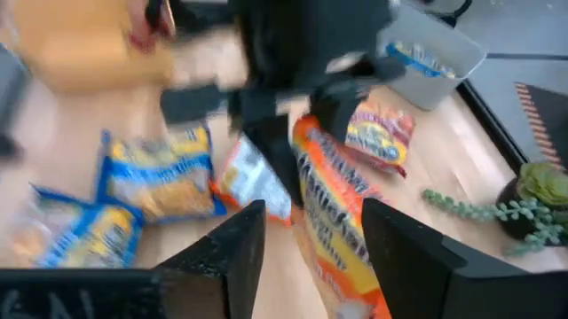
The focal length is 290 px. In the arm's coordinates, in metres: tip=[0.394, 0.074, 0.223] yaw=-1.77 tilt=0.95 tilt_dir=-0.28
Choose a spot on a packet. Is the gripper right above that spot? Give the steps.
Packet: at (333, 213)
Spot straight below the gripper: (270, 299)
Offset right in the picture ≈ 0.020 m
Offset up in the picture ≈ 0.017 m
Picture right, in the arm's axes = (cos(yaw), sin(yaw)) = (cos(-1.77), sin(-1.77)) = (-0.198, -0.980)
Picture up, in the arm's axes = (-sin(yaw), cos(yaw)) = (0.980, -0.198)
Move = offset right × picture right + offset up × picture up = 0.020 × (-0.198, -0.980) + 0.017 × (0.980, -0.198) = (0.013, -0.023) m
Goal = tip + move = (0.394, 0.074) + (0.013, -0.023) = (0.407, 0.051) m
Distance to move = √(0.013² + (-0.023)²) = 0.026 m
Lined up (within 0.02 m)? 0.026 ≥ 0.02, so no
